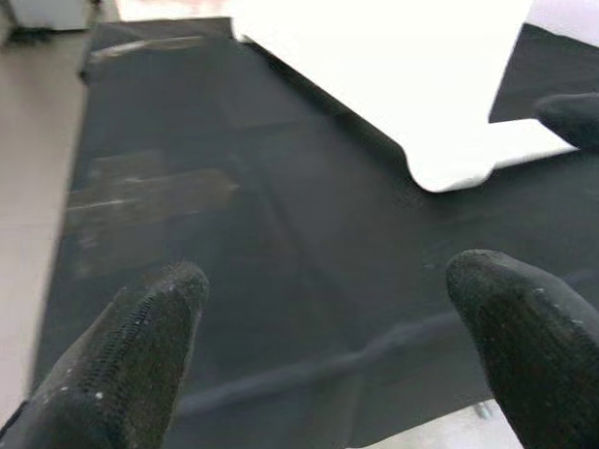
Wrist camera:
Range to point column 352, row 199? About 29.5cm
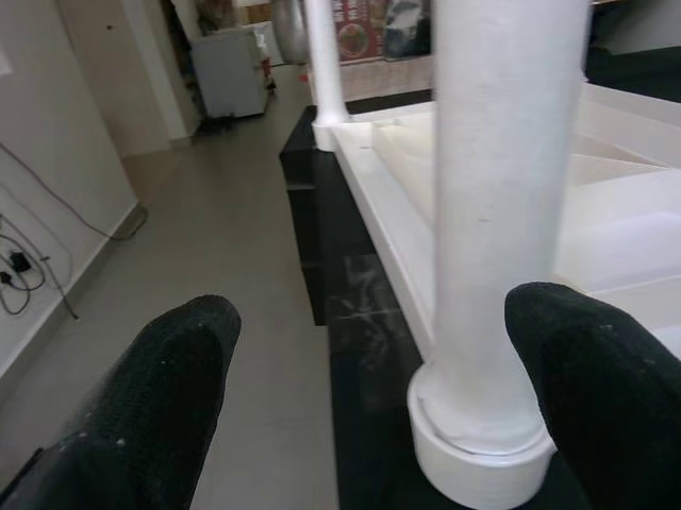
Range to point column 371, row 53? About 125.7cm
